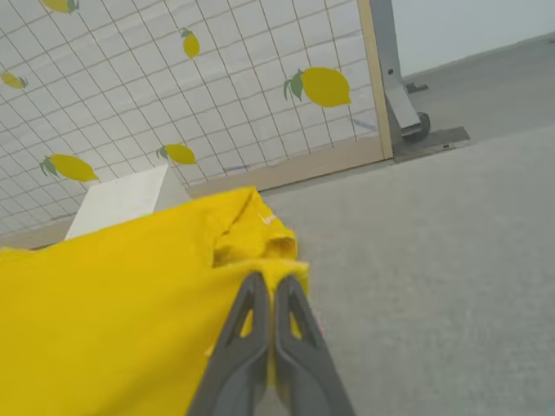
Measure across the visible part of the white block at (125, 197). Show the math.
True size ≈ 24.6 cm
Edge pixels: (77, 212), (182, 180)
Size in the image = √((182 − 77)² + (212 − 180)²) = 110 px
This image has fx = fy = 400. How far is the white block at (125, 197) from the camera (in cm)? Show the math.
Depth = focal length × true size ÷ size in the image = 400 × 24.6 ÷ 110 = 89.5 cm
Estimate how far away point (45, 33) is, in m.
0.696
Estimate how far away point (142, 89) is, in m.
0.768
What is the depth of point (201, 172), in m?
0.910
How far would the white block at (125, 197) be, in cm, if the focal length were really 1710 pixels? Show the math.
Depth = focal length × true size ÷ size in the image = 1710 × 24.6 ÷ 110 = 382.4 cm
